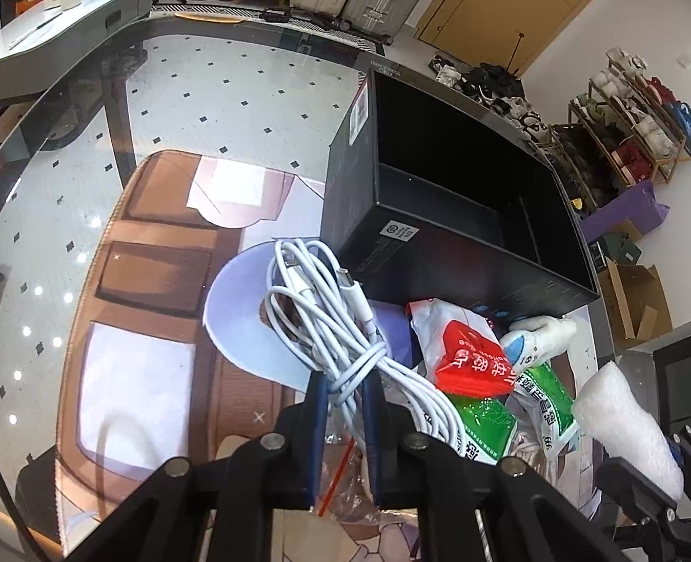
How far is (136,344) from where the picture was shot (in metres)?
0.12

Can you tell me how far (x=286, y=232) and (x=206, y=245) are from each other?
4.5cm

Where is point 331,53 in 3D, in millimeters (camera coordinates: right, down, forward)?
(-17, -293, 328)

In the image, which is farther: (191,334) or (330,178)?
(330,178)

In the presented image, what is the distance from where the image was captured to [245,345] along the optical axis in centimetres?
13.8

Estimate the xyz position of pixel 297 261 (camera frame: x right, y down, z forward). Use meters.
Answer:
(-0.021, -0.009, 0.137)

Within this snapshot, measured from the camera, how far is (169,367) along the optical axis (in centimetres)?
12.0

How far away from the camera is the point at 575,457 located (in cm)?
18.9

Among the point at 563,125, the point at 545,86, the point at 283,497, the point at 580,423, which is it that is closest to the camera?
the point at 283,497

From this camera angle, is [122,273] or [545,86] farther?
[545,86]

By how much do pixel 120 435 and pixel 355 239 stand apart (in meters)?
0.13

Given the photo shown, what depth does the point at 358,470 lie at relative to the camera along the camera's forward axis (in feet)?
0.43

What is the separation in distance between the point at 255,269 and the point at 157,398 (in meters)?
0.08

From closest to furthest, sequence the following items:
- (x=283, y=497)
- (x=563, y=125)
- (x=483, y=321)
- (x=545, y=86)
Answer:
(x=283, y=497) → (x=483, y=321) → (x=563, y=125) → (x=545, y=86)

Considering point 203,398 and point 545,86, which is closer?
point 203,398

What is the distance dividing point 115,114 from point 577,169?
1.77 metres

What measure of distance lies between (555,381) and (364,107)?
8.80 inches

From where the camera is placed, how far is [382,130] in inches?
7.76

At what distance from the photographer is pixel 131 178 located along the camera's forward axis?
0.15 meters

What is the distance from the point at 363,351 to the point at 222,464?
0.07m

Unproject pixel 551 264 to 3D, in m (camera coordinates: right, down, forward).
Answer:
(0.155, -0.015, 0.200)

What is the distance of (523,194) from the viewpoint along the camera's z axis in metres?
0.24

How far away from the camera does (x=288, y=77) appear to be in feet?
3.06
